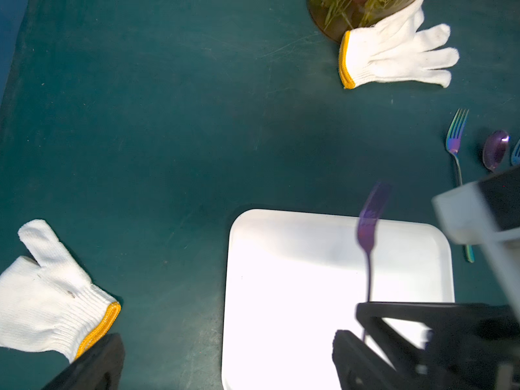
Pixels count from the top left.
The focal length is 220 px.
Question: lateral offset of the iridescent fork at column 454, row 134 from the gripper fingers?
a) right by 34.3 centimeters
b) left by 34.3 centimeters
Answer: a

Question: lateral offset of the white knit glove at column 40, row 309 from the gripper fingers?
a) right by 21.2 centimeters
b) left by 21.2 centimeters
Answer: b

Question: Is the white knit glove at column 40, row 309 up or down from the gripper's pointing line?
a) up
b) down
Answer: b

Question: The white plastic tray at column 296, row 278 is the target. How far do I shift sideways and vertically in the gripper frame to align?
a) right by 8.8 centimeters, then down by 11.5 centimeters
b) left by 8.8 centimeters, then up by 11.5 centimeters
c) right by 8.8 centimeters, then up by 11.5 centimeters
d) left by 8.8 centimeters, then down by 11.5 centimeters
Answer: a

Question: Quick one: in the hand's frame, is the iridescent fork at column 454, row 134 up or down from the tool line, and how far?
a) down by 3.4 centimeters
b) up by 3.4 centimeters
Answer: b

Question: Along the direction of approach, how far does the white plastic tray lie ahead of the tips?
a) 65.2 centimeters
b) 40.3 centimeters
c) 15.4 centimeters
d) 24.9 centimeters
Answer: c

